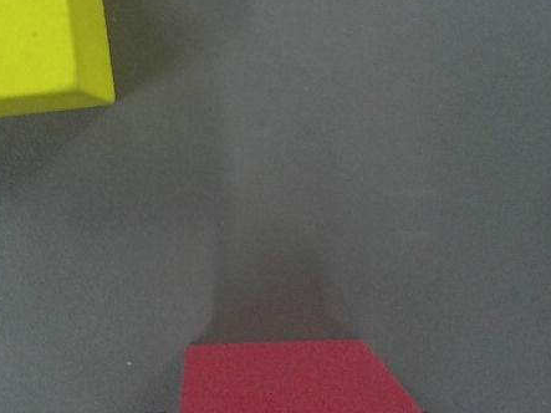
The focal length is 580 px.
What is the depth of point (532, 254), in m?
0.170
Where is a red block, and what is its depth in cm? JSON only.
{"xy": [331, 380], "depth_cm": 13.8}
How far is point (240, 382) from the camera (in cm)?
13.7
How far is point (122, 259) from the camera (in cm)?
16.2
